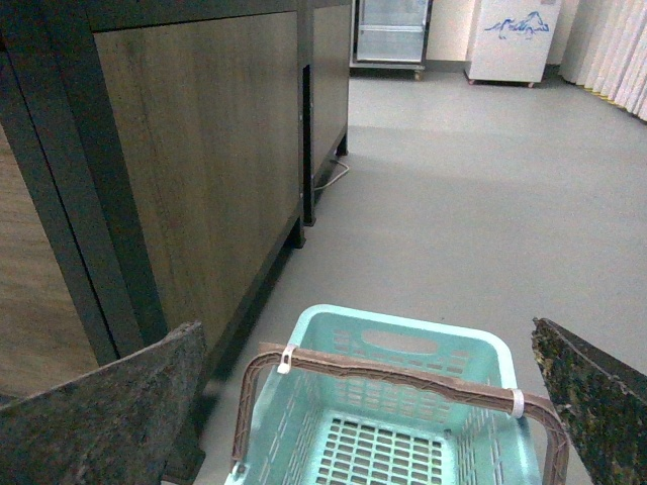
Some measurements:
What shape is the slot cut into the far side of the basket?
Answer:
A rounded, elongated oval
In this picture, how far from the camera is the point at (115,253)? Measure in centimetres.
Answer:
34 cm
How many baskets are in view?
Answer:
One
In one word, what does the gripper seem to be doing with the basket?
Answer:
Grasping
